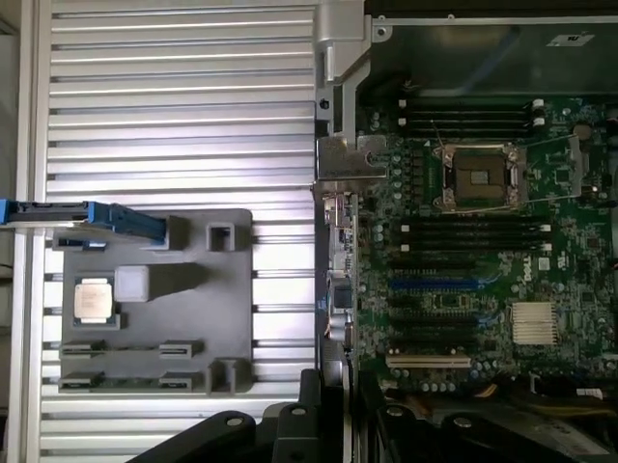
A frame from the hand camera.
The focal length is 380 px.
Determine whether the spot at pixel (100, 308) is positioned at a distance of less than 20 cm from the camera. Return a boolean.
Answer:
False
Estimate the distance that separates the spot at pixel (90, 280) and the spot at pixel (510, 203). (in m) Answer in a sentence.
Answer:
The segment joining the spot at pixel (90, 280) and the spot at pixel (510, 203) has a length of 0.472 m.
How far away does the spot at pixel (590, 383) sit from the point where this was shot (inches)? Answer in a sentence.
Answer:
The distance from the camera to the spot at pixel (590, 383) is 14.9 in.
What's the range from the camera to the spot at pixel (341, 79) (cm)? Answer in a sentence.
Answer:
Seen from the camera, the spot at pixel (341, 79) lies at a depth of 28.3 cm.
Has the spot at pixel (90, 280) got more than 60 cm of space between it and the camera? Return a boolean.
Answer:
False
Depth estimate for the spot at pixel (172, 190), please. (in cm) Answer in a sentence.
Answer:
From the lens, the spot at pixel (172, 190) is about 44.8 cm away.
